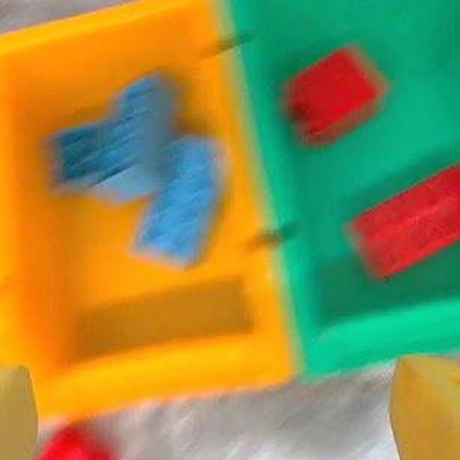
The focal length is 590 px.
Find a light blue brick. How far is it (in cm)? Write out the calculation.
Pixel: (176, 227)
Endpoints: (163, 260), (208, 139)
Span in the image = √((208 − 163)² + (260 − 139)²) = 129 px
Real span ≈ 6.6 cm
Depth = focal length × real span / span in the image = 590 × 6.6 / 129 = 30.2 cm
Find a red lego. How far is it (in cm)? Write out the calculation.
Pixel: (429, 218)
Endpoints: (408, 189), (439, 248)
Span in the image = √((439 − 408)² + (248 − 189)²) = 67 px
Real span ≈ 3.2 cm
Depth = focal length × real span / span in the image = 590 × 3.2 / 67 = 28.2 cm
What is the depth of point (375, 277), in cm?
29.2
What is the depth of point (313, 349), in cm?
24.9
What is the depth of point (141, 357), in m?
0.263
